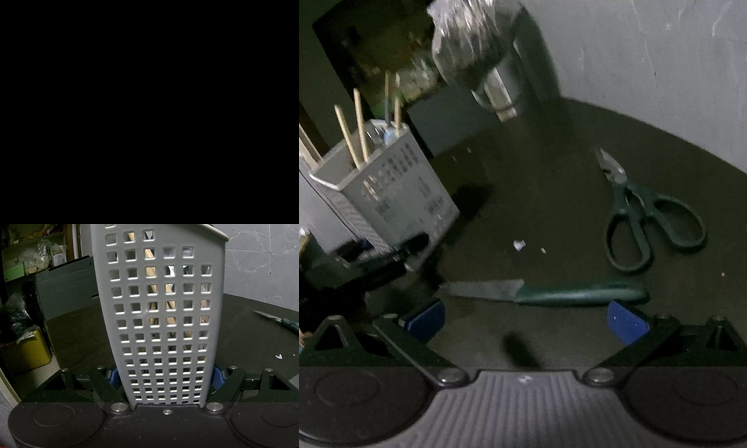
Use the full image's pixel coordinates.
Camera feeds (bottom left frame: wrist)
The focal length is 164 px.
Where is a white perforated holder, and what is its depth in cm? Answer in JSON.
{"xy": [161, 301], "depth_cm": 7.5}
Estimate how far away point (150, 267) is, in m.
0.070
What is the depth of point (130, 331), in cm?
8.0
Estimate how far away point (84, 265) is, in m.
0.894
